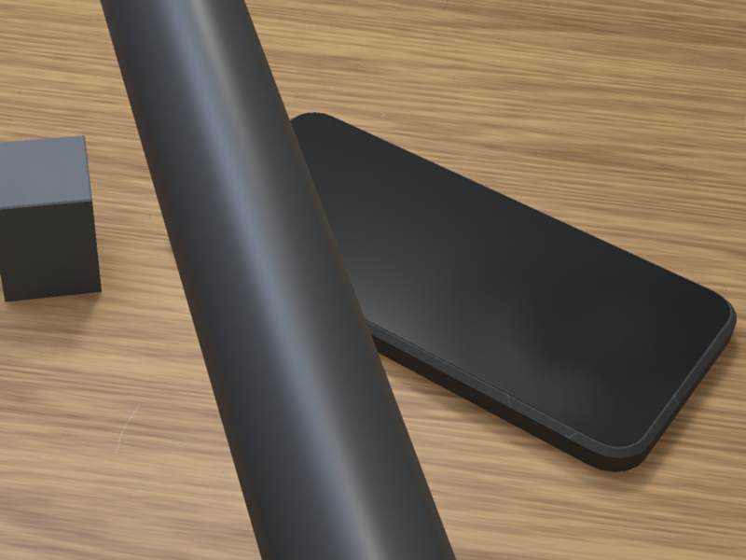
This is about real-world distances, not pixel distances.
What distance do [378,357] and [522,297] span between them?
0.174m

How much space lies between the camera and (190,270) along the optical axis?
17.7 centimetres

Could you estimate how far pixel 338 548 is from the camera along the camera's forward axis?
0.489 feet

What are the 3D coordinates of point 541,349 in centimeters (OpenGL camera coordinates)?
(4.1, -1.7, -32.7)

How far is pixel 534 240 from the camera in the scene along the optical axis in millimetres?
358

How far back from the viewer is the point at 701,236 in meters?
0.376

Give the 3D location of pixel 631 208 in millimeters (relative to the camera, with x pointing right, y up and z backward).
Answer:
(74, 20, -384)

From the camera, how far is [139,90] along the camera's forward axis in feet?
0.641

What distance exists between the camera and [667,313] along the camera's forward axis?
34.0cm

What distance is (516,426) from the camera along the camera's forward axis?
317 mm

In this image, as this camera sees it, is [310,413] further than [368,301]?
No

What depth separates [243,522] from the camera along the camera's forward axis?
0.294 m

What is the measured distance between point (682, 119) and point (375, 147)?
0.335 ft

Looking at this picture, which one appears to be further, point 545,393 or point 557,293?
point 557,293

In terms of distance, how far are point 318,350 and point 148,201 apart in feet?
0.718

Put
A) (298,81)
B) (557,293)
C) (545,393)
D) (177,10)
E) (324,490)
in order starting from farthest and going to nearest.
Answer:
1. (298,81)
2. (557,293)
3. (545,393)
4. (177,10)
5. (324,490)

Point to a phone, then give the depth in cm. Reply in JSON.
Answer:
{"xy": [513, 300], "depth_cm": 34.0}
